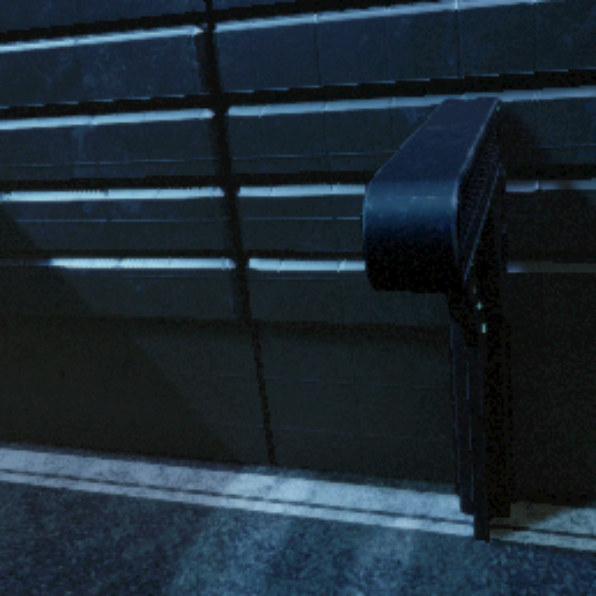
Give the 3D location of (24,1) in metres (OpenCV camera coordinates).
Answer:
(-3.32, -3.64, 8.84)

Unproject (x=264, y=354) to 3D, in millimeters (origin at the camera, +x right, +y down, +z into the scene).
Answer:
(-416, 694, 9761)

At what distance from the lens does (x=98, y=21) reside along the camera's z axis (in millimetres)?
8876

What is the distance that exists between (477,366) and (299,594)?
10.3 feet

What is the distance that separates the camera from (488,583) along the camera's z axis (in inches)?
319

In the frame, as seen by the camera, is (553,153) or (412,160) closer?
(412,160)

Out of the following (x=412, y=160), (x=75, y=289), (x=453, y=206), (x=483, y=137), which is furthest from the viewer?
(x=75, y=289)

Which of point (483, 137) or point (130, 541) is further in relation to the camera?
point (130, 541)

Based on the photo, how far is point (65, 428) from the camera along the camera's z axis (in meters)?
11.4

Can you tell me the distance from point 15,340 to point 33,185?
249 centimetres

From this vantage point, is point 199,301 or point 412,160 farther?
point 199,301

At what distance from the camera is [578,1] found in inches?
265

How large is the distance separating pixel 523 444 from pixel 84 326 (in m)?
6.07

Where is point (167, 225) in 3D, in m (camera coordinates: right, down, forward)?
(-1.60, -0.94, 9.20)

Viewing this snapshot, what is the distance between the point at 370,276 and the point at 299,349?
5.02 m

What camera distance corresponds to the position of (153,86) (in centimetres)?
851

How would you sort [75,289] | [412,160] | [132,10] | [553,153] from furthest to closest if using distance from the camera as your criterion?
[75,289] > [132,10] > [553,153] > [412,160]

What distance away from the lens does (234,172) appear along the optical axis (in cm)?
864

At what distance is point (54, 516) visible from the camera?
10.1m

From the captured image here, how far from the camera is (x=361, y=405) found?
9.59 m

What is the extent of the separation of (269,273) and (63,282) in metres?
3.00

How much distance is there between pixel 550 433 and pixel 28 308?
708 centimetres

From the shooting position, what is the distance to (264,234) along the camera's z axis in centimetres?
882
